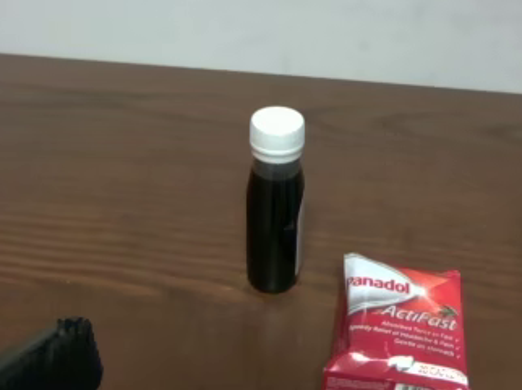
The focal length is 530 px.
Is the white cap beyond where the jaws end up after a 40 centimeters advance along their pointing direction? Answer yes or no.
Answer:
no
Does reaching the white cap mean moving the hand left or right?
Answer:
left
